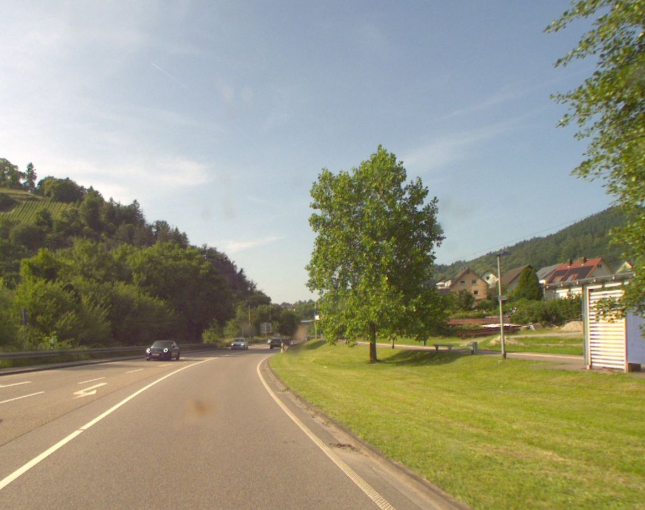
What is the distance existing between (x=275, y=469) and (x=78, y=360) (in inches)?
1141

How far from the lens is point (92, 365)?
91.6 ft

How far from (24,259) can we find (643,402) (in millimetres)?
43468

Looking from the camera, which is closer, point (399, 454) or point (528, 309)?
point (399, 454)

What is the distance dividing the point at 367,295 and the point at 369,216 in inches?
174

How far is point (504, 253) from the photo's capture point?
85.8ft

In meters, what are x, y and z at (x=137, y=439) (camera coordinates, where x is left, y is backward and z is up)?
(2.74, -7.41, -2.70)

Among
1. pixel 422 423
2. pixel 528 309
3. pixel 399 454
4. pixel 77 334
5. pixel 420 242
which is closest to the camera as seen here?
pixel 399 454

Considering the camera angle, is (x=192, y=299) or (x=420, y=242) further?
(x=192, y=299)

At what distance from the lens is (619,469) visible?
669cm

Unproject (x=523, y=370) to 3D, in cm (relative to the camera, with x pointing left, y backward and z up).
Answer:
(-659, -2030, -401)

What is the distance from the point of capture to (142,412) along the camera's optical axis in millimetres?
10316

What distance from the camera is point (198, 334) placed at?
2709 inches

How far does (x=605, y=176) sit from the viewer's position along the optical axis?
714 cm

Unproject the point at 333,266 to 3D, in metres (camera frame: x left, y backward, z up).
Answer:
(-0.35, -34.69, -0.74)

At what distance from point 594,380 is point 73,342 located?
29.3m

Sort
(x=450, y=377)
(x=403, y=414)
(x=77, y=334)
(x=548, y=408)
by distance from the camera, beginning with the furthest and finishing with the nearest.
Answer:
1. (x=77, y=334)
2. (x=450, y=377)
3. (x=548, y=408)
4. (x=403, y=414)

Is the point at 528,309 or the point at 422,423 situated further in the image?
the point at 528,309

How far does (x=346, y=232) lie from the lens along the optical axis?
31077 millimetres

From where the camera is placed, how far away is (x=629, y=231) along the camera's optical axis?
903cm

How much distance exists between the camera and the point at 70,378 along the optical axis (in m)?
18.9

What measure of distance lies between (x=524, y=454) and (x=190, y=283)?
201 feet

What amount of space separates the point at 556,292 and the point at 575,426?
1115cm
